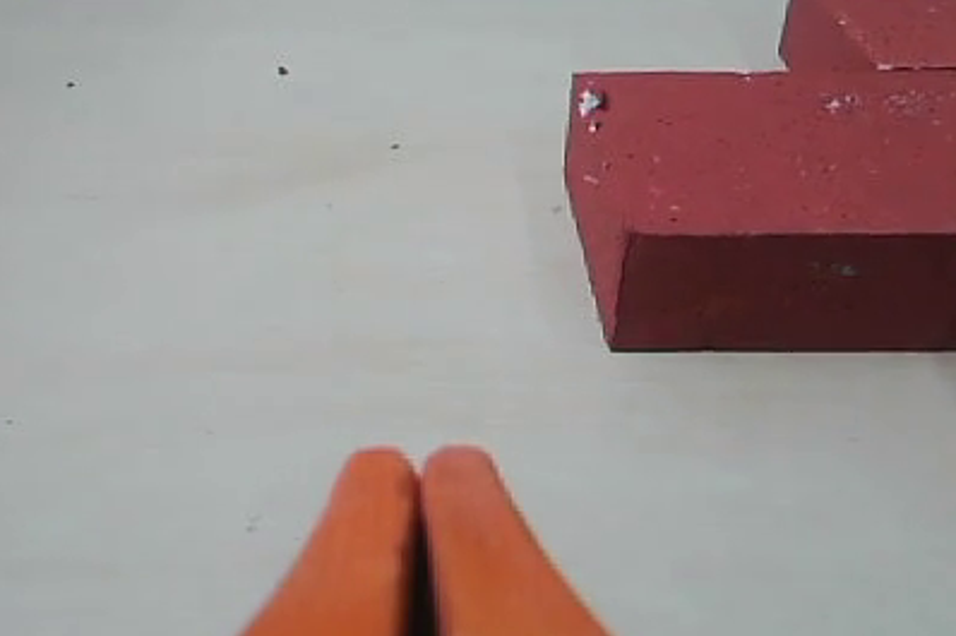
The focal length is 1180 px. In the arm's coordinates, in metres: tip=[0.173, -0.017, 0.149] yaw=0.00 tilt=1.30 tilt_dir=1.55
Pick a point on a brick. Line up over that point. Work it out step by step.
Brick: at (762, 210)
Spot straight below the gripper: below the picture
Error right in the picture ≈ 0.126 m
Error up in the picture ≈ 0.243 m
Picture right, in the arm's axes = (cos(yaw), sin(yaw)) = (cos(0.00), sin(0.00)) = (1.000, 0.000)
Picture up, in the arm's axes = (-sin(yaw), cos(yaw)) = (0.000, 1.000)
Move = error right * picture right + error up * picture up = 0.126 * (1.000, 0.000) + 0.243 * (0.000, 1.000) = (0.126, 0.243) m
Target = tip + move = (0.173, -0.017) + (0.126, 0.243) = (0.299, 0.226) m
Length of the move = sqrt(0.126^2 + 0.243^2) = 0.274 m
Lined up already (within 0.02 m)? 0.274 >= 0.02, so no
